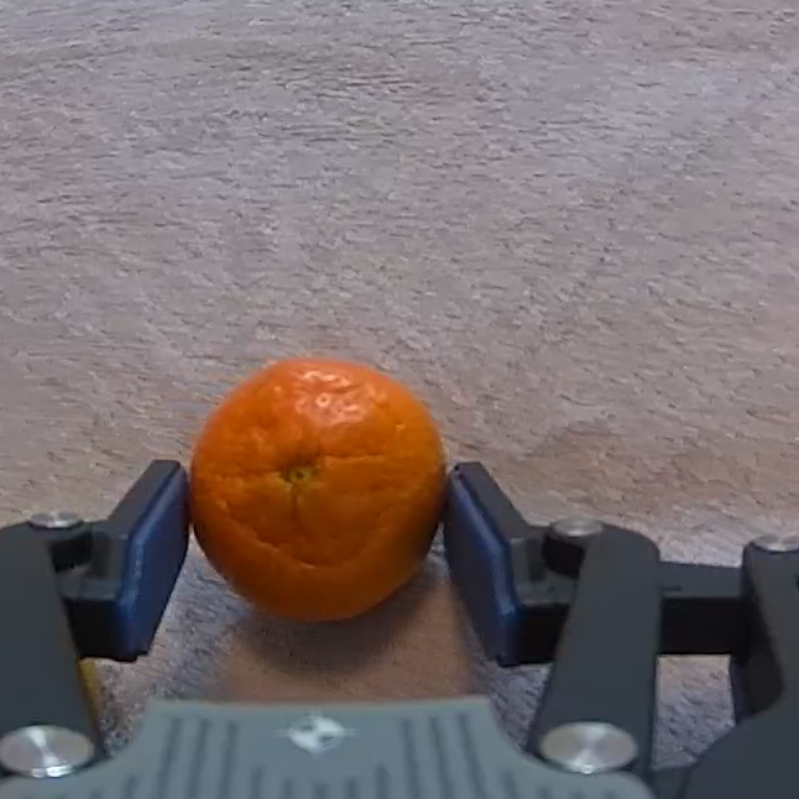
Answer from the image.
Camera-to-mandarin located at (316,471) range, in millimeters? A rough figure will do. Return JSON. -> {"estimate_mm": 130}
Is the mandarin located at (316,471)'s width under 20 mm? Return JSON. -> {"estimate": false}
